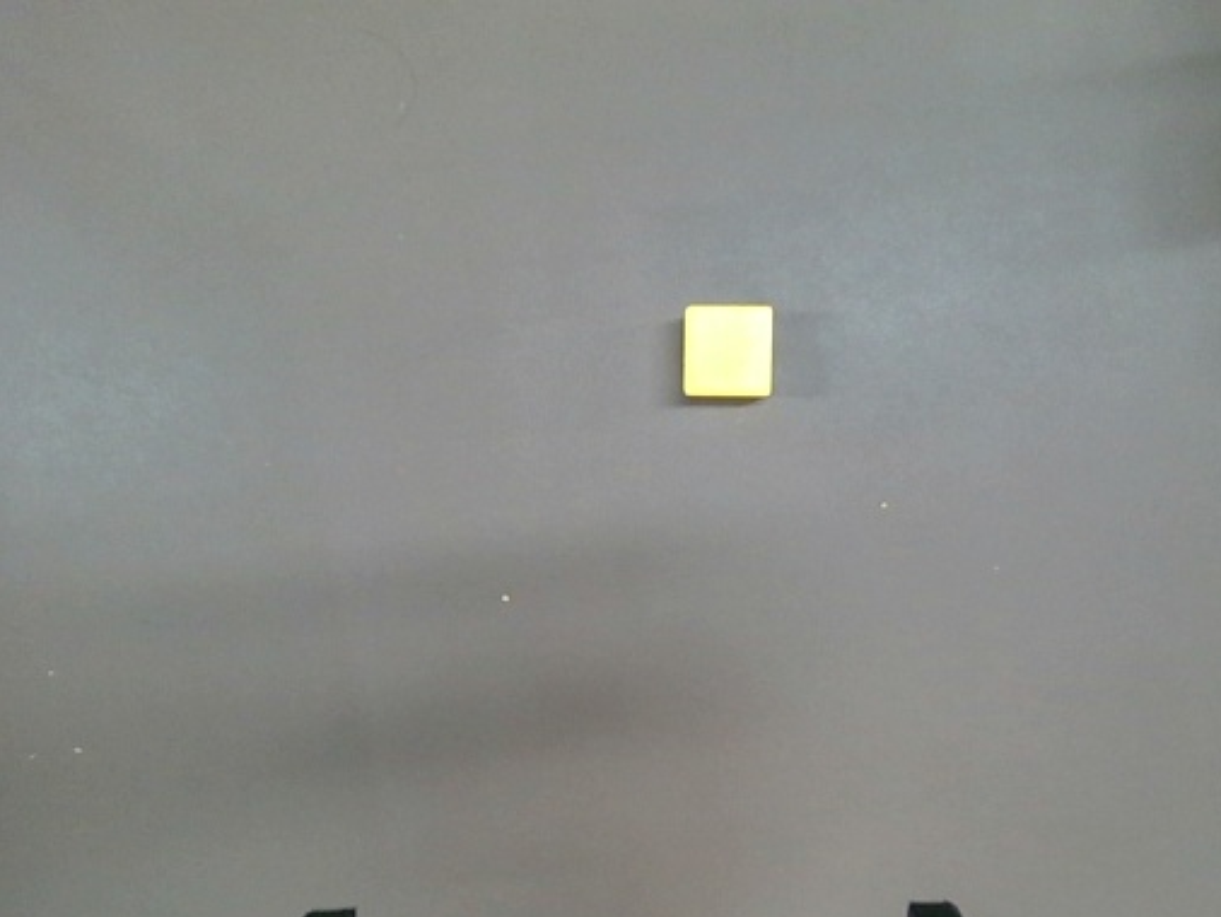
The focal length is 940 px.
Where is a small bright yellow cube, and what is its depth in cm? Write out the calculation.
Pixel: (725, 336)
Endpoints: (728, 305), (728, 396)
Apparent size = 396 - 305 = 91 px
Actual size ≈ 5.1 cm
Depth = focal length * actual size / apparent size = 940 * 5.1 / 91 = 52.7 cm
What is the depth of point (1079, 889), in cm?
62.4
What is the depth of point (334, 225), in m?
0.56
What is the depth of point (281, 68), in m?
0.55
